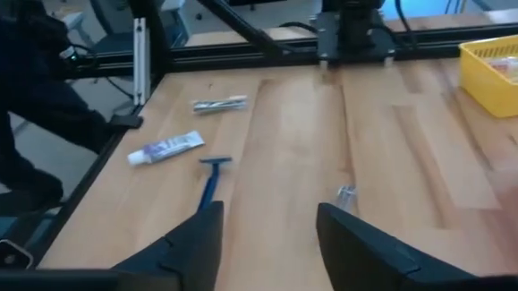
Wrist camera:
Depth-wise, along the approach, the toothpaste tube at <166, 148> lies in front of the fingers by 277 millimeters.
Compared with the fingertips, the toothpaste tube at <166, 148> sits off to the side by 122 millimeters left.
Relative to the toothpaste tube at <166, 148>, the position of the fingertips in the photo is lower.
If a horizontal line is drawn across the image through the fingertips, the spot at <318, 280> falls below it.
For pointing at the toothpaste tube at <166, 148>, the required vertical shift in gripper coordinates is down.
